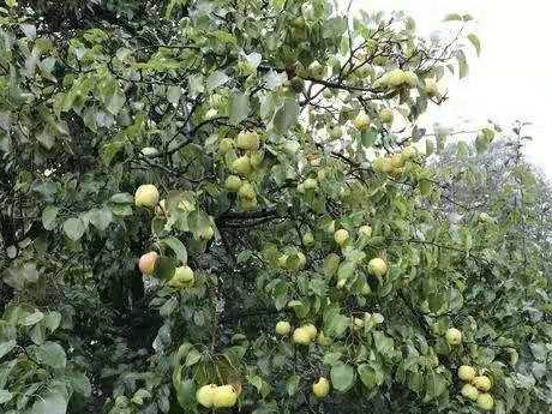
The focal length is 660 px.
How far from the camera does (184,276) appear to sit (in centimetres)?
142

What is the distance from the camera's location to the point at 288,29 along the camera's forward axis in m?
1.50

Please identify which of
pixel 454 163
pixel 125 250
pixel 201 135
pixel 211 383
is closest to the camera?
pixel 211 383

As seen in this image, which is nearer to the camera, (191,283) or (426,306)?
(191,283)

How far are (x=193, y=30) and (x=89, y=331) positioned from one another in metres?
1.20

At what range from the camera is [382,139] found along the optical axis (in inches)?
76.4

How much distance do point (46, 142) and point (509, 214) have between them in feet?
6.57

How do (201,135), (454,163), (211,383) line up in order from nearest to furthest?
1. (211,383)
2. (201,135)
3. (454,163)

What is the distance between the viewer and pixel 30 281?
1600mm

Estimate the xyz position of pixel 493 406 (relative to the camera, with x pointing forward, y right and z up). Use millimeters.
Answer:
(1991, 662, -605)

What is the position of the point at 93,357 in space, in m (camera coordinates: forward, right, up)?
(2.20, -0.60, -0.50)

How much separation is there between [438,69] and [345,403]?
133cm

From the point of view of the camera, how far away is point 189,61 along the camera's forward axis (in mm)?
1577

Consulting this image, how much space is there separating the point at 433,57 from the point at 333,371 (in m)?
0.80

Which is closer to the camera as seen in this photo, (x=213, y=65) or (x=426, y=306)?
(x=213, y=65)

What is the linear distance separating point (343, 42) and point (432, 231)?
730mm

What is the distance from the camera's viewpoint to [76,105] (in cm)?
151

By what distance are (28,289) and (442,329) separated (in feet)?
3.98

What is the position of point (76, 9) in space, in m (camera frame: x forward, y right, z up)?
(2.61, -0.78, 0.77)

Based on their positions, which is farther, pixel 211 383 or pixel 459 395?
pixel 459 395

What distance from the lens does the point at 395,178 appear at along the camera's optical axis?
1.87 meters

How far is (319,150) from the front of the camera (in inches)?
76.7

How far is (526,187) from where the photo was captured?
2.73 m
